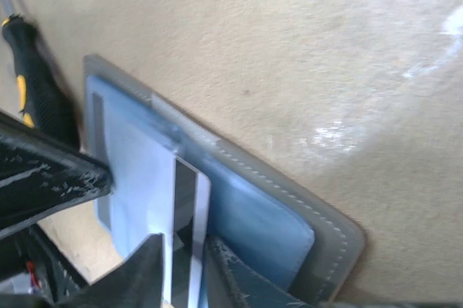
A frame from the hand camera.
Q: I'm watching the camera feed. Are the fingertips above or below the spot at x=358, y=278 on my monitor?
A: Above
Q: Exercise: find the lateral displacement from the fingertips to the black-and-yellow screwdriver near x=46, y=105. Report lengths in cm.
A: Left by 8.2 centimeters
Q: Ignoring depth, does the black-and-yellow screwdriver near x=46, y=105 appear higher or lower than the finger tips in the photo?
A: Higher
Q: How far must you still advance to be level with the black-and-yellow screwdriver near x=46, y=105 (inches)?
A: 3.9 inches
